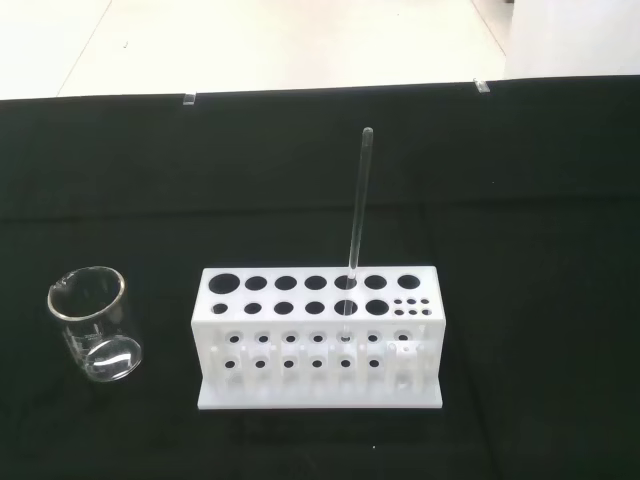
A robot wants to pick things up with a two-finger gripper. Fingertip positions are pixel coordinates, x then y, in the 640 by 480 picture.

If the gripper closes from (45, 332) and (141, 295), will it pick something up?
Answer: Yes

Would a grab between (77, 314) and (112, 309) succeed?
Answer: No

